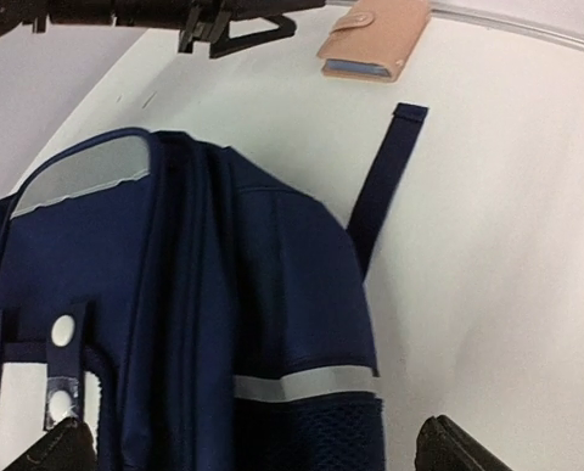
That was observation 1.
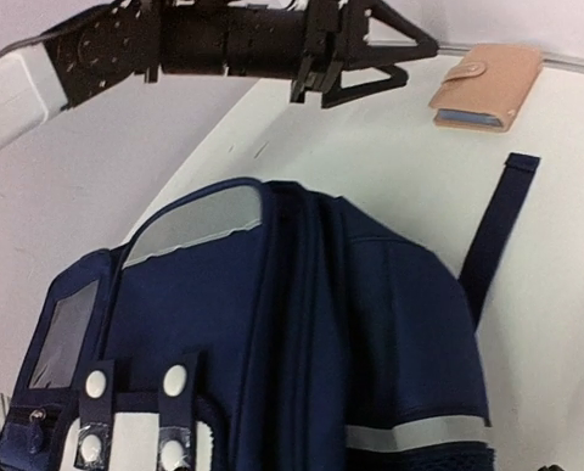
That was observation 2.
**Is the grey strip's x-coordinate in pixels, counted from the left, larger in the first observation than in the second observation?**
No.

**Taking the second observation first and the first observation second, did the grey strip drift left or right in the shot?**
Left.

